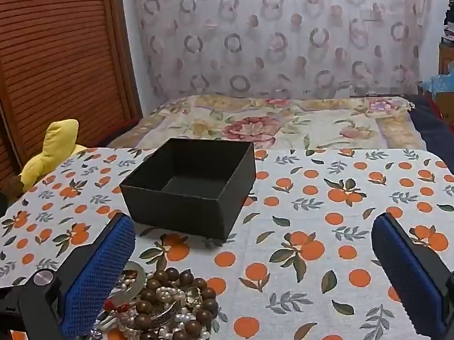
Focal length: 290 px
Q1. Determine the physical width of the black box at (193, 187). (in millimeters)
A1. Looks like 147 millimeters.

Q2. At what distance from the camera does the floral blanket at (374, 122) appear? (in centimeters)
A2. Approximately 121.6 centimeters.

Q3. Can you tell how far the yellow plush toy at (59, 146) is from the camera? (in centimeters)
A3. Close to 63.0 centimeters.

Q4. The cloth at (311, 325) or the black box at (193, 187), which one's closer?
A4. It's the cloth.

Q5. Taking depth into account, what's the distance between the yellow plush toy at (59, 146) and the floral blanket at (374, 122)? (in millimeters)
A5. Straight line: 1193 millimeters.

